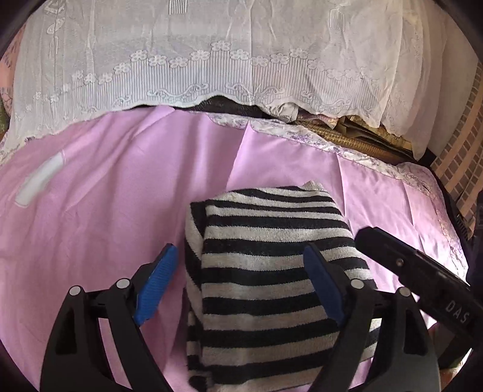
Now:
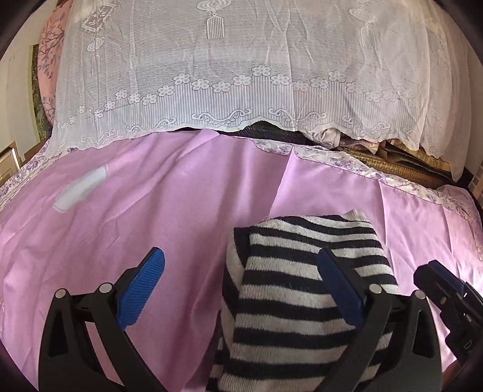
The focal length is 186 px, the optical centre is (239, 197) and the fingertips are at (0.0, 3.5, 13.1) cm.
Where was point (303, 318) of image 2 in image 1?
[268, 281]
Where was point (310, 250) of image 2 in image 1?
[267, 215]
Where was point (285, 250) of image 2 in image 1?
[241, 218]
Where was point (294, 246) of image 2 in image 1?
[250, 213]
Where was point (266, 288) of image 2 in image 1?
[226, 255]
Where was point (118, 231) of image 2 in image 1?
[79, 219]
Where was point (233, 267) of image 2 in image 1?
[192, 238]
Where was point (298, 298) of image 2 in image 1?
[260, 263]
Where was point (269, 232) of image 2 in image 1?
[225, 204]
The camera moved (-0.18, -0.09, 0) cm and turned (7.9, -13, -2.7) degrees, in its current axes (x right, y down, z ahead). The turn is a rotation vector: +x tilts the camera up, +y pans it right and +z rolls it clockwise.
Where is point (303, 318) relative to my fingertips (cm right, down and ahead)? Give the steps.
Match in image 1: (268, 281)
Lens distortion: too large to triangulate
Depth ≈ 12.5 cm
Right of the camera ≈ 5.3 cm
Down from the camera ≈ 10.1 cm
From the fingertips = (right, down, depth) - fingertips = (5.3, 10.1, 12.5) - (0.0, 3.5, 13.1) = (5.3, 6.6, -0.6) cm
Between the fingers? no
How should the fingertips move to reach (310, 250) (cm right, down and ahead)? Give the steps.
Match in image 1: (267, 215)
Lens distortion: small
Corrected for the turn = (267, 215) rotated by (-7.9, 13, 2.7) degrees = (312, 246)
Disparity in y = 246 - 250 = -4 px, too small to triangulate
Depth ≈ 17.9 cm
Right of the camera ≈ 7.4 cm
Down from the camera ≈ 5.6 cm
From the fingertips = (right, down, depth) - fingertips = (7.4, 5.6, 17.9) - (0.0, 3.5, 13.1) = (7.4, 2.1, 4.8) cm
Between the fingers? no
